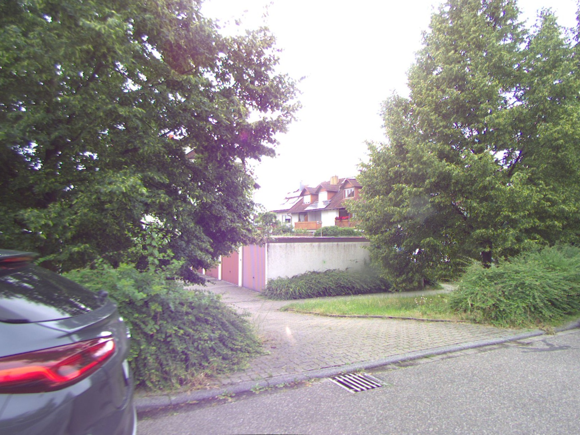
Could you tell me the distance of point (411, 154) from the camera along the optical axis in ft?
34.4

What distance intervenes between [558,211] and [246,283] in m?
12.2

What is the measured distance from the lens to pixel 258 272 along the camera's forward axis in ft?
53.2

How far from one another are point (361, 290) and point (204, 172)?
1077cm

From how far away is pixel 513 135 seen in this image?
35.3 feet

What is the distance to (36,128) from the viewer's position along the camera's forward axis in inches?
198

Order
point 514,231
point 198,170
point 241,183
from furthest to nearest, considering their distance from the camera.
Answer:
point 514,231, point 241,183, point 198,170

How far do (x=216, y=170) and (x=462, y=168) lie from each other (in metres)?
6.95

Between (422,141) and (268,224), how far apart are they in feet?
117

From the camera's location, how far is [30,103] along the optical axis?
512cm

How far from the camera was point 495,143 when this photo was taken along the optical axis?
10047 millimetres

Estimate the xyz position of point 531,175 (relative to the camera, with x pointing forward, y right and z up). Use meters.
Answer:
(9.86, 6.40, 1.08)

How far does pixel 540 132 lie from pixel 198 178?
842 centimetres

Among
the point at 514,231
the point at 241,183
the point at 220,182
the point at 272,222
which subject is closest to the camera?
the point at 220,182

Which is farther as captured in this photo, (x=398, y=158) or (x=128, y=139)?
(x=398, y=158)

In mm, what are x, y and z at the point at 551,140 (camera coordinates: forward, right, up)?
(9078, 6345, 1806)

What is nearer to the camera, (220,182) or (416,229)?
(220,182)

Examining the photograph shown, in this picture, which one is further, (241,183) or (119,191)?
(241,183)

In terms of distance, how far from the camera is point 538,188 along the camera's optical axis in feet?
31.6

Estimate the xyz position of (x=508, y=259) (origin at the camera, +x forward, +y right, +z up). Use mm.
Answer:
(8477, 5000, -926)

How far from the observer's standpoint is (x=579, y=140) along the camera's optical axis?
9407 mm

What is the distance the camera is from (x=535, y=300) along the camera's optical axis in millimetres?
6708

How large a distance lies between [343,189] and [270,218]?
1052cm
